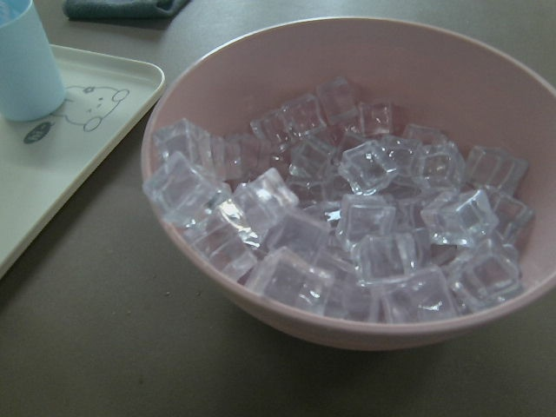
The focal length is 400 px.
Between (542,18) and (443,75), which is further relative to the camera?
(542,18)

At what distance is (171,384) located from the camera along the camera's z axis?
19.0 centimetres

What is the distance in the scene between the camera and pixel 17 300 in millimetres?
223

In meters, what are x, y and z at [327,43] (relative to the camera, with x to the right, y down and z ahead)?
(0.028, -0.097, 0.235)

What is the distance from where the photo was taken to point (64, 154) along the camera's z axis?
0.302 metres

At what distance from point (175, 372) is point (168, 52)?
322mm

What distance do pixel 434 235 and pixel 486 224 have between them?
2.2 centimetres

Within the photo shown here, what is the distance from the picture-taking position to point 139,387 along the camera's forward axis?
189mm

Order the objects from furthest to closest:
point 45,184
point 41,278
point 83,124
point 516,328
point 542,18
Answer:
point 542,18 > point 83,124 > point 45,184 > point 41,278 > point 516,328

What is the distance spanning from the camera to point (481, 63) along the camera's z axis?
0.670ft

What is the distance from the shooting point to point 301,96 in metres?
0.245

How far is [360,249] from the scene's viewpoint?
16.8 cm

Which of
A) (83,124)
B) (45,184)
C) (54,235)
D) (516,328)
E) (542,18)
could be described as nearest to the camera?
(516,328)

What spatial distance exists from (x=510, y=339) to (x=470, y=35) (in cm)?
32.7

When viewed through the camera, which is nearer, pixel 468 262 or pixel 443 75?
pixel 468 262

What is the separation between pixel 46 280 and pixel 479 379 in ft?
0.766

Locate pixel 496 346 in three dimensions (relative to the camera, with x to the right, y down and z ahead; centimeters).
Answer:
(10.6, 6.6, 19.7)

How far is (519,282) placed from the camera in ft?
0.474

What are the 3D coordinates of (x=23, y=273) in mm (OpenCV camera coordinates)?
(-149, 36, 235)

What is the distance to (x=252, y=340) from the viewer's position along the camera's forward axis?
0.663 feet

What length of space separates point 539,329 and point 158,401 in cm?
18.9

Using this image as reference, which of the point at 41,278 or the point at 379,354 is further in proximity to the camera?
the point at 41,278

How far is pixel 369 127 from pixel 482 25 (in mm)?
276
